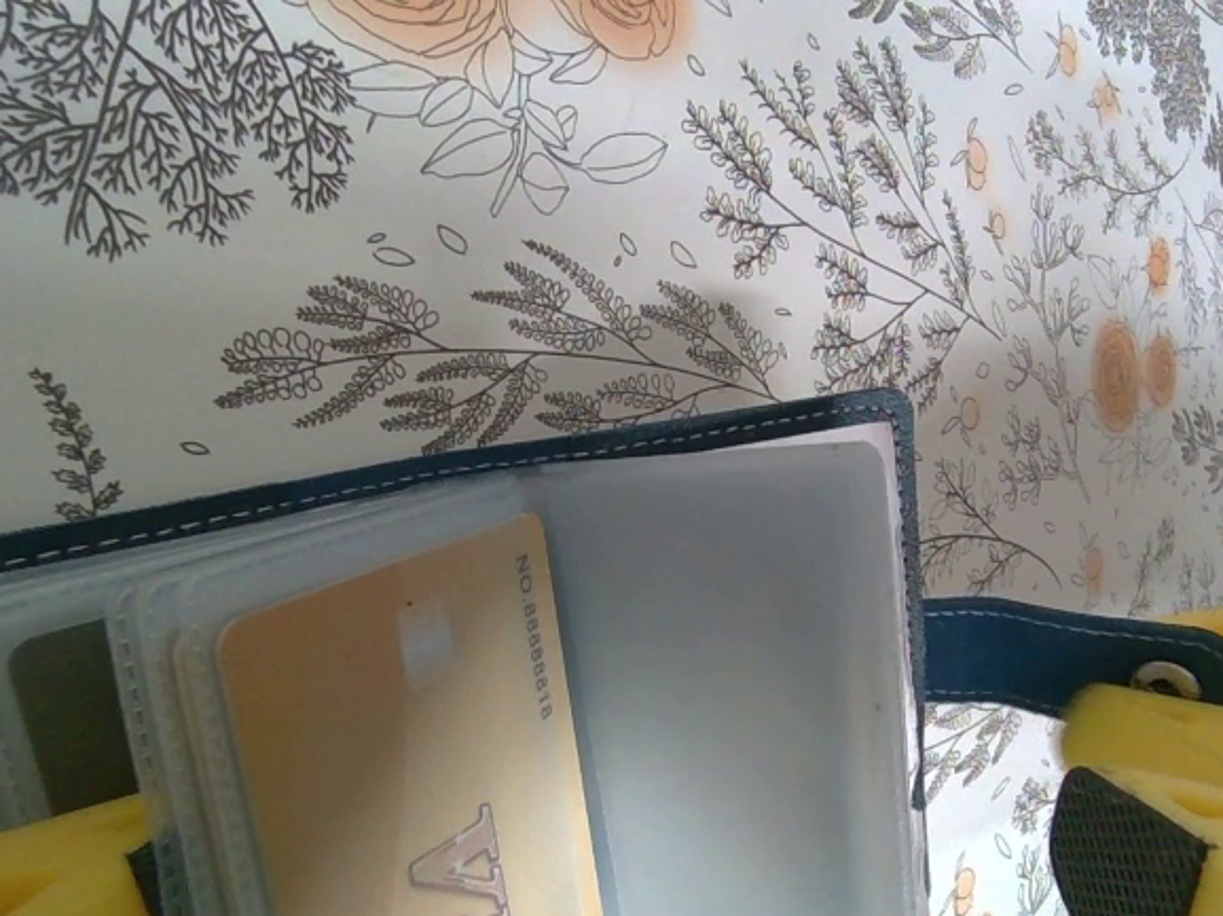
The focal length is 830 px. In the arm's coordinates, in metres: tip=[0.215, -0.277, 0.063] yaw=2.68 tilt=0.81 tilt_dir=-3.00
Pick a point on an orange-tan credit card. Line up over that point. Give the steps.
Orange-tan credit card: pixel (398, 783)
Going straight down, the gripper lands at: (546, 759)
Gap right in the picture ≈ -0.023 m
Gap up in the picture ≈ 0.004 m
Picture right, in the arm's axes = (cos(yaw), sin(yaw)) = (cos(2.68), sin(2.68)) = (-0.895, 0.445)
Picture up, in the arm's axes = (-sin(yaw), cos(yaw)) = (-0.445, -0.895)
Move = gap right · picture right + gap up · picture up = -0.023 · (-0.895, 0.445) + 0.004 · (-0.445, -0.895) = (0.019, -0.014) m
Goal = tip + move = (0.215, -0.277) + (0.019, -0.014) = (0.234, -0.291) m
Length of the move = √(0.019² + (-0.014)²) = 0.024 m
Already lined up (within 0.02 m)? 0.024 ≥ 0.02, so no
